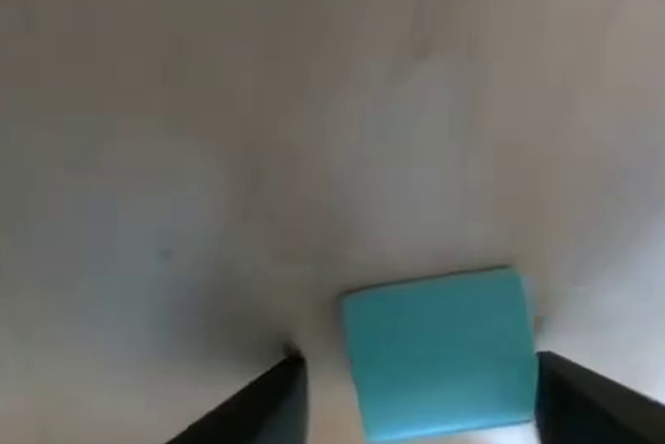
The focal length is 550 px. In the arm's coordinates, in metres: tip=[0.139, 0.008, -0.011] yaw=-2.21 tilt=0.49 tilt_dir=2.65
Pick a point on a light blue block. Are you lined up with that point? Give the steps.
Light blue block: at (435, 354)
Going straight down, the gripper lands at: (411, 367)
Gap right in the image ≈ 0.001 m
Gap up in the image ≈ 0.019 m
Image right, in the arm's axes = (cos(yaw), sin(yaw)) = (cos(-2.21), sin(-2.21)) = (-0.597, -0.803)
Image up, in the arm's axes = (-sin(yaw), cos(yaw)) = (0.803, -0.597)
Move = gap right · image right + gap up · image up = 0.001 · (-0.597, -0.803) + 0.019 · (0.803, -0.597) = (0.015, -0.012) m
Target = tip + move = (0.139, 0.008) + (0.015, -0.012) = (0.154, -0.004) m
Distance to move = √(0.015² + (-0.012)²) = 0.019 m
Lined up (within 0.02 m)? 0.019 < 0.02, so yes
